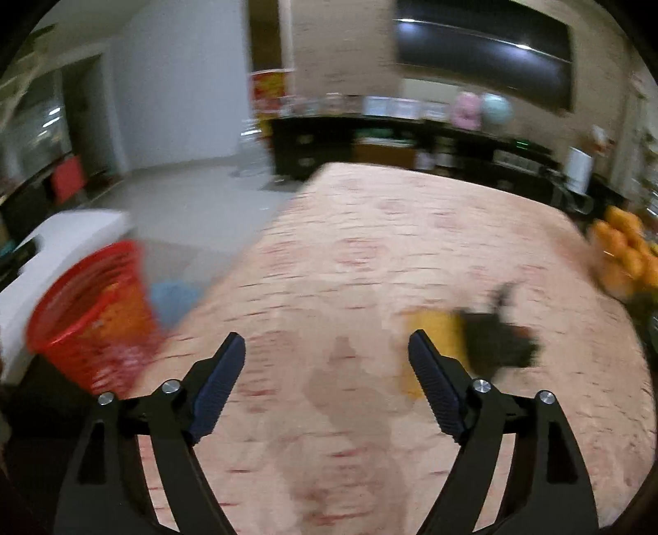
1. I'd like the distance from the camera to pixel x=162, y=255. I need it in millimetres. Number only.
1059
2. how far away is the table located at x=370, y=255 from the camera in this shot
I need it in millimetres. Number only.
318
3. Which sits in front relative to the camera, pixel x=273, y=122 or pixel x=353, y=206?
pixel x=353, y=206
4. I need to know which of pixel x=479, y=359 and pixel x=335, y=72 is farther from the camera.
pixel x=335, y=72
5. Estimate the camera's range to pixel x=413, y=310. I need it in millimetres. Number only.
247
6. What's the camera's distance to pixel x=350, y=231, in millimetres? Number only.
363
7. Report the point-to-point distance between pixel x=413, y=310 and the table located at x=370, y=255. I need it in millimetres. Number only.
98
8. Calculate the distance from pixel x=353, y=206 to pixel x=479, y=359. I need it in millimetres. Number only.
320
